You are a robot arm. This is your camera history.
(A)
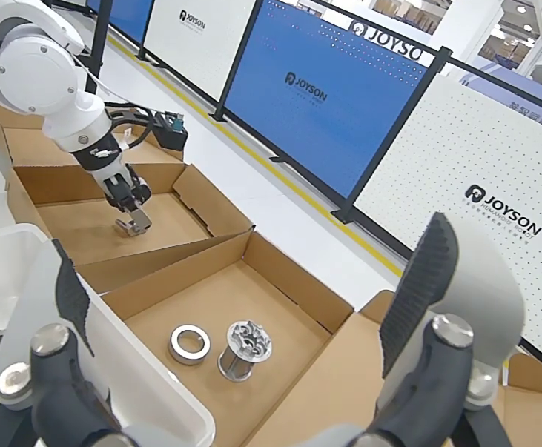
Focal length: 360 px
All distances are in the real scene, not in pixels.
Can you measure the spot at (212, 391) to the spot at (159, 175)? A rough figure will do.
~40 centimeters
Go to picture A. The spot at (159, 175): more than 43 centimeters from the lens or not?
yes
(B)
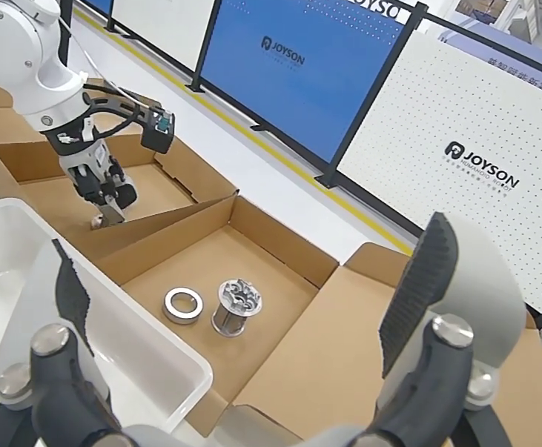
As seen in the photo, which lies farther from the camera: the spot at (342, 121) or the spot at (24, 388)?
the spot at (342, 121)
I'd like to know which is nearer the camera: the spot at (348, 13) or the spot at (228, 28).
the spot at (348, 13)
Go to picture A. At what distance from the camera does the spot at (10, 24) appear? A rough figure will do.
~31 centimeters
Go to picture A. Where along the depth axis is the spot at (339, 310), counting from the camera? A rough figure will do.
~53 centimeters
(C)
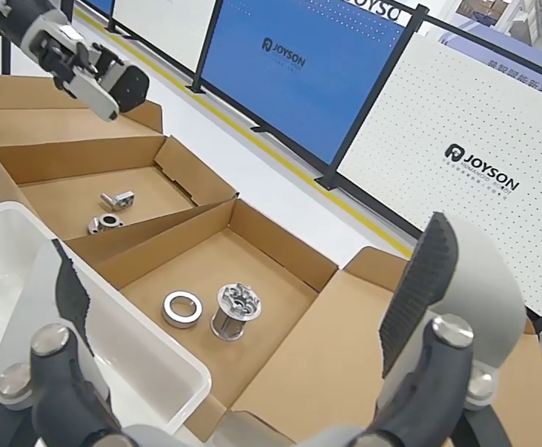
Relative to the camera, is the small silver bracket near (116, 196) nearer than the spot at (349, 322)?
no
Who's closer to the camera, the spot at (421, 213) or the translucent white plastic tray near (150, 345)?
the translucent white plastic tray near (150, 345)
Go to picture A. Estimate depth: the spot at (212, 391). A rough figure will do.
~40 centimeters
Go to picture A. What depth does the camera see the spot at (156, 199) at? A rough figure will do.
~66 centimeters
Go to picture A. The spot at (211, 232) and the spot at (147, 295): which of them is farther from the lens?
the spot at (211, 232)
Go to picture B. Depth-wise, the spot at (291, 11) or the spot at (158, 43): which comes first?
the spot at (291, 11)
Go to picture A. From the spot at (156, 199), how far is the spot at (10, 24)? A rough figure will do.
~38 centimeters
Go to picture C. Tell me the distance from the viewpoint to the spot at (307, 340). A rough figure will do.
~40 centimeters
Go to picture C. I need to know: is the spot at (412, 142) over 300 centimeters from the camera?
no
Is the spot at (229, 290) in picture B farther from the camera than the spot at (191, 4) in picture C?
no
